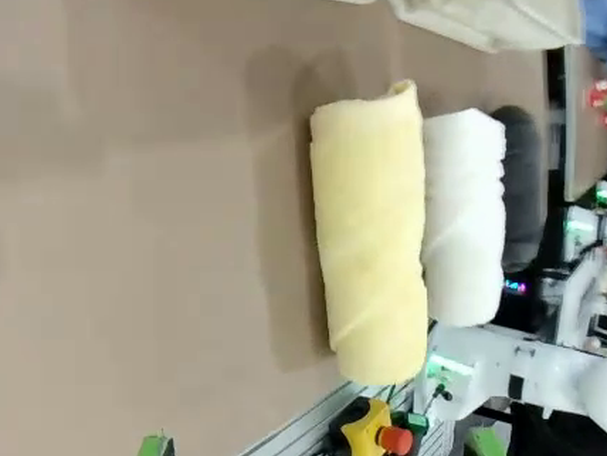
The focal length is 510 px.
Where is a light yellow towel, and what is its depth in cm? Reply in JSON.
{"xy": [368, 145], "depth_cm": 32.0}
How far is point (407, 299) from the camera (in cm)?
36.8
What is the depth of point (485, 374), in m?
0.859
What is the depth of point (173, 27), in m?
0.253
